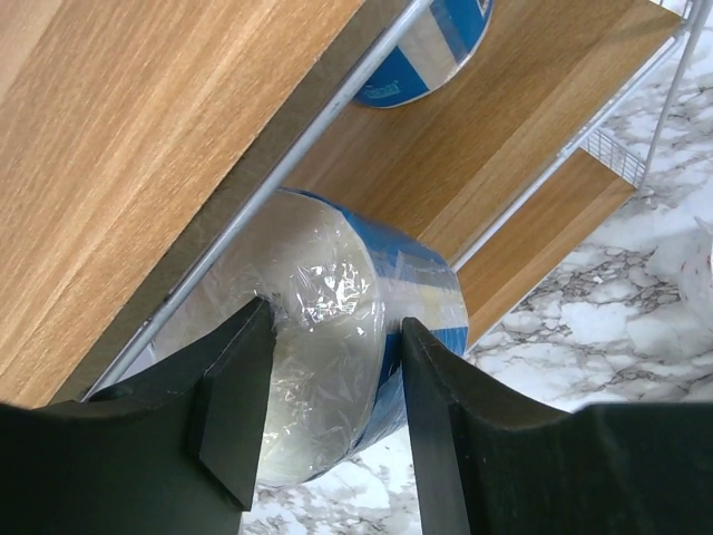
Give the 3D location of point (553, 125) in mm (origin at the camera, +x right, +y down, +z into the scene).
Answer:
(97, -74, 217)

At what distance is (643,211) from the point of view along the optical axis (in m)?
0.413

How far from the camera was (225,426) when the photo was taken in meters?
0.084

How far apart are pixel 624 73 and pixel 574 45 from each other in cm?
2.9

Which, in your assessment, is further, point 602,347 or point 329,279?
point 602,347

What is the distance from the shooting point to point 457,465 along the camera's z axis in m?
0.068

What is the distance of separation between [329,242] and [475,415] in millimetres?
81

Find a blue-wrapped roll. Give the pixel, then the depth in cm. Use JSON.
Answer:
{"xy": [335, 269], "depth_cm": 13.2}

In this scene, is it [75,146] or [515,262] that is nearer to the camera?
[75,146]

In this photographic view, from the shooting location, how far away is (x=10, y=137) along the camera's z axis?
131 millimetres

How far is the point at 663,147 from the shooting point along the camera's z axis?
16.21 inches

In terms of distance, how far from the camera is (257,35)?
89mm

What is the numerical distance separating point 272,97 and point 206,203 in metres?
0.025

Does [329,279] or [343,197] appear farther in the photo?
[343,197]

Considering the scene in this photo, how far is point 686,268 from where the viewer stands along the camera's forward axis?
37.7cm

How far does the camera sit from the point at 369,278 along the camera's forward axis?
0.129 metres

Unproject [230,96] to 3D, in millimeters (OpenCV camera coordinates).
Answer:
(-27, -37, 90)

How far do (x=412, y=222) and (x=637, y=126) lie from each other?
1.058 feet
